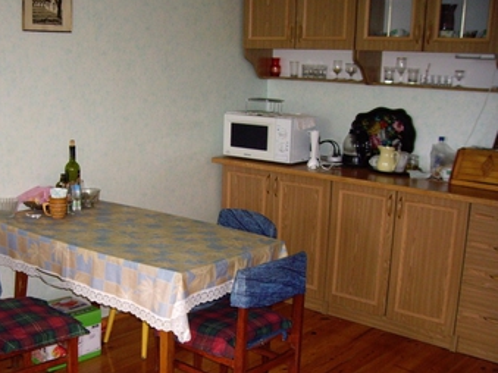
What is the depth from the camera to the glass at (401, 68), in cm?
429.3
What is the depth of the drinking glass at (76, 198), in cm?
354.0
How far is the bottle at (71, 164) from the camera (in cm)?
371.3
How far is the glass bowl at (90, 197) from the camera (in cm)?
371.9
